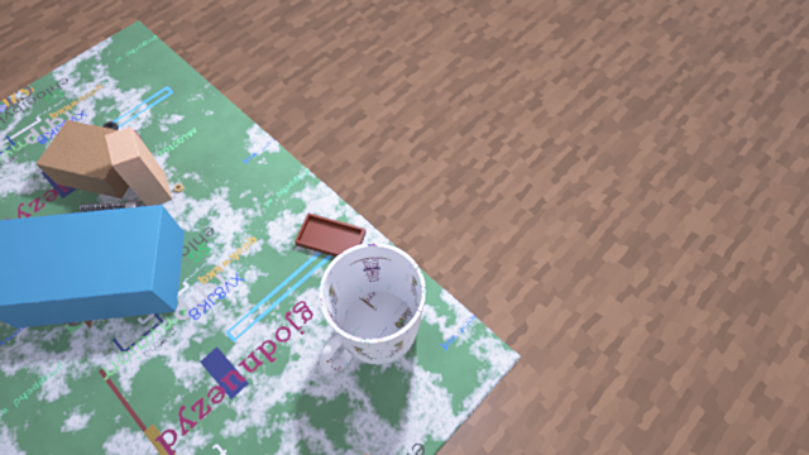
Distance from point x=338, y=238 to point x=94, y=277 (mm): 251
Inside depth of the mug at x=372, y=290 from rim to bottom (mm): 101
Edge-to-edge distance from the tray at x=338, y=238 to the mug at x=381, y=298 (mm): 39
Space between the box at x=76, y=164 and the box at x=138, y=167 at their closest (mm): 11
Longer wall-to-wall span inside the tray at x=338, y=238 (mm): 67
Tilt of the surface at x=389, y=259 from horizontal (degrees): 88
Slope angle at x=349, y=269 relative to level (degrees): 87
